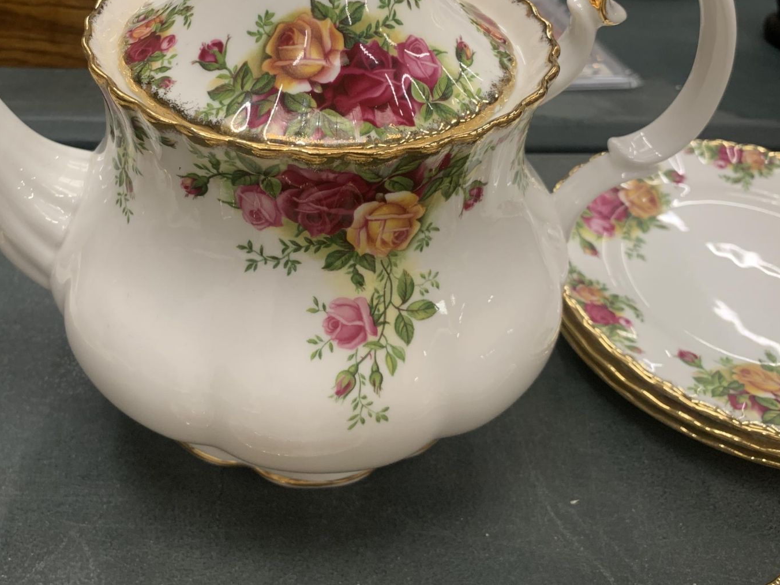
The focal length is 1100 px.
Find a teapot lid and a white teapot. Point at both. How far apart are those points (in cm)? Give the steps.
Teapot lid: pixel (313, 12), depth ≈ 32.3 cm
White teapot: pixel (307, 169), depth ≈ 30.8 cm
Gap in the image plane ≈ 4.6 cm
Depth gap = 32.3 - 30.8 = 1.5 cm
Distance = √(gap in the image plane² + depth gap²) = √(4.6² + 1.5²) = 4.8 cm
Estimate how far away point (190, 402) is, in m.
0.327
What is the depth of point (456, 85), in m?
0.329
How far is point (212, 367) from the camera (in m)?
0.324
